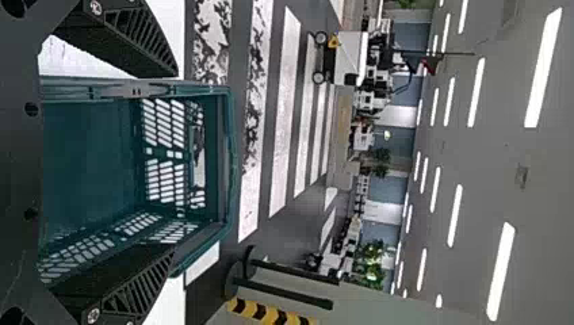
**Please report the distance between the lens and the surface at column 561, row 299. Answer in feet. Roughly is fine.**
8

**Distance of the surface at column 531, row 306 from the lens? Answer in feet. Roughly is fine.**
9

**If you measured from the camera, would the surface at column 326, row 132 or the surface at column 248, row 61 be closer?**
surface at column 248, row 61

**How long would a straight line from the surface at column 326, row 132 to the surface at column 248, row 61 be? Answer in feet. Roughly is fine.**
12

